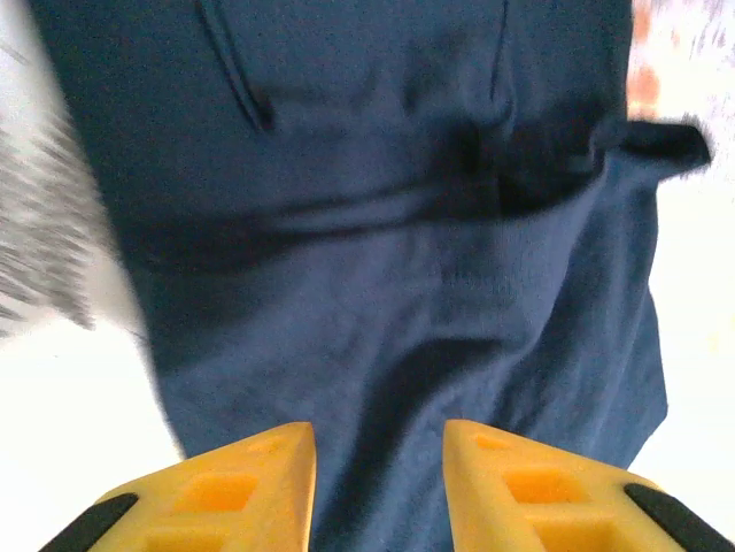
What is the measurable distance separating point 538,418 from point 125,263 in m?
0.164

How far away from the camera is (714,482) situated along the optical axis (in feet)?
1.186

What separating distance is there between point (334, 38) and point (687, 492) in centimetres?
39.4

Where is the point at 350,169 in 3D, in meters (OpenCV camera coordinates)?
(-0.007, -0.037, 0.155)

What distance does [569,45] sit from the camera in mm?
215

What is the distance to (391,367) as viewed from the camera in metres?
0.157

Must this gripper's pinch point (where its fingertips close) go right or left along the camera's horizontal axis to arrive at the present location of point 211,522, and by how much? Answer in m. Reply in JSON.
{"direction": "left", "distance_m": 0.023}

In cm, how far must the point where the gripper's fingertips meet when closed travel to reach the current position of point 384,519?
7.6

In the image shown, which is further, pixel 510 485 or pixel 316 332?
pixel 316 332

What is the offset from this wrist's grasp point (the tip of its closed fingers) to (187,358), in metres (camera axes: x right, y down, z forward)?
(-0.052, -0.012, 0.027)

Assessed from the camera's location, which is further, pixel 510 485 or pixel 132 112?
pixel 132 112

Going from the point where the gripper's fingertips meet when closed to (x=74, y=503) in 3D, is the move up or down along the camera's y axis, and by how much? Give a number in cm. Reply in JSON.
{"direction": "down", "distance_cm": 2.5}

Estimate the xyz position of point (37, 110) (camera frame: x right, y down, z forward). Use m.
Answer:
(-0.080, -0.040, 0.107)

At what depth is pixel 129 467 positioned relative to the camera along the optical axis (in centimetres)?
12.2

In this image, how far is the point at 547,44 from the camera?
8.13 inches

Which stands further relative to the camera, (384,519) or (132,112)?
(384,519)

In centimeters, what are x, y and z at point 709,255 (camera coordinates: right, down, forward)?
(25.2, -1.6, 33.0)

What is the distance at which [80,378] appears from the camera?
0.115 metres

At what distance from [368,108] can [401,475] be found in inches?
5.06

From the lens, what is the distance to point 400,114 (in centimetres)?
16.5

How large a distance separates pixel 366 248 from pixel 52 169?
0.089 m

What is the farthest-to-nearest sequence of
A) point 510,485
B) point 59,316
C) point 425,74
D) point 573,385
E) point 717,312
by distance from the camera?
point 717,312, point 573,385, point 425,74, point 59,316, point 510,485

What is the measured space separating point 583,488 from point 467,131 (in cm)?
14.3

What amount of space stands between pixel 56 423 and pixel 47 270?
1.53 inches

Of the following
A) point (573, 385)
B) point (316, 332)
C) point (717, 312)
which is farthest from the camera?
point (717, 312)

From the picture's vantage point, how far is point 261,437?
0.082m

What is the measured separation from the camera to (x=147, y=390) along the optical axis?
124 mm
